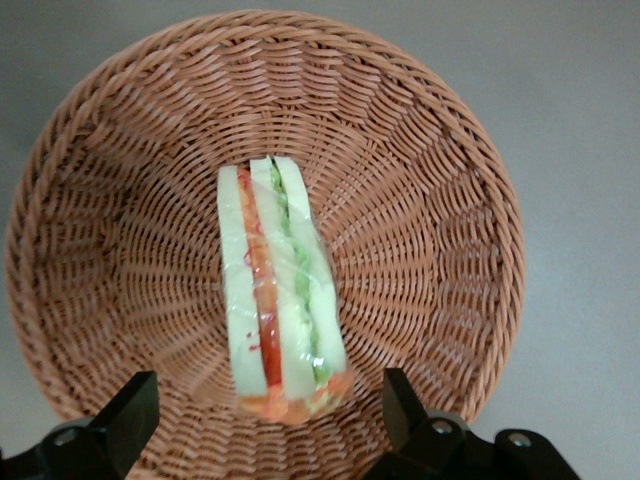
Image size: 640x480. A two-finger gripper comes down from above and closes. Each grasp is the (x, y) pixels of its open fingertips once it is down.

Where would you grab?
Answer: [[206, 333], [365, 278]]

